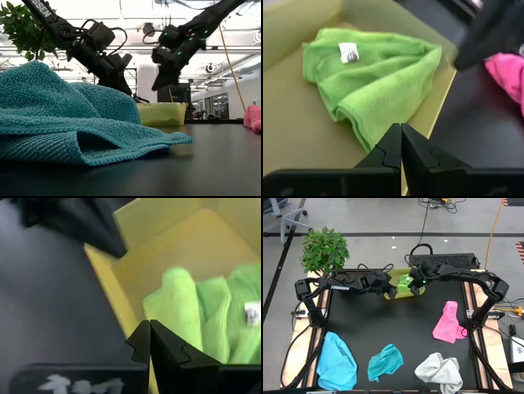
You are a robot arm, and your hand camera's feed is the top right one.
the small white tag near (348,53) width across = 2.0 cm
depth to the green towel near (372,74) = 21.2 cm
